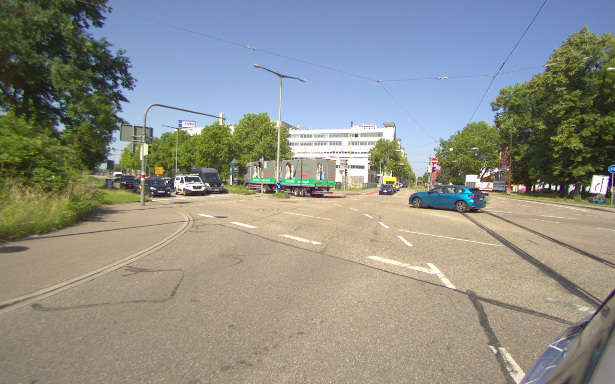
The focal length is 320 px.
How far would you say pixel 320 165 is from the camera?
29788mm

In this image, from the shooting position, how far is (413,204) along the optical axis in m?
21.9

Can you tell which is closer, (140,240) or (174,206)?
(140,240)

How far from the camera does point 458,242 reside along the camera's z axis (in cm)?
797

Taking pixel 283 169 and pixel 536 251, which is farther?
pixel 283 169

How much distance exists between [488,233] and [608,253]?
2687 mm

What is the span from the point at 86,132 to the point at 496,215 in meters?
29.6

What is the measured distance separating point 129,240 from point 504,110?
256 ft

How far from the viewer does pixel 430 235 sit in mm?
9027

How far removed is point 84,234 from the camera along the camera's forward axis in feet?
25.4

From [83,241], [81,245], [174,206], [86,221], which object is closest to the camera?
[81,245]

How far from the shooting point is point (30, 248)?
6.17 meters

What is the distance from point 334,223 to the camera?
11.2m

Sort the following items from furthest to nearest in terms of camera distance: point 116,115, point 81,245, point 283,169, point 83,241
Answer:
point 283,169 > point 116,115 > point 83,241 > point 81,245

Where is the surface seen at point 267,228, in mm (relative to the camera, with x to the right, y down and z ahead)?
(-1091, 1189, 9757)

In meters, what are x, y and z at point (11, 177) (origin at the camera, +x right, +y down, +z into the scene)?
(-8.12, -0.29, 8.84)

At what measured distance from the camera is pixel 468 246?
7651mm

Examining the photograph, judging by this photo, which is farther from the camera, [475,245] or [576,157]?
[576,157]

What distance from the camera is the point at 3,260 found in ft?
17.3

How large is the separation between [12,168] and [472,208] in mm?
21123

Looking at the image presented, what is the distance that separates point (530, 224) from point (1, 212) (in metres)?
16.3

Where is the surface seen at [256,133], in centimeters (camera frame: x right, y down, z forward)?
(-956, -1083, 6479)

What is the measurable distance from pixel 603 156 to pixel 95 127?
197 feet
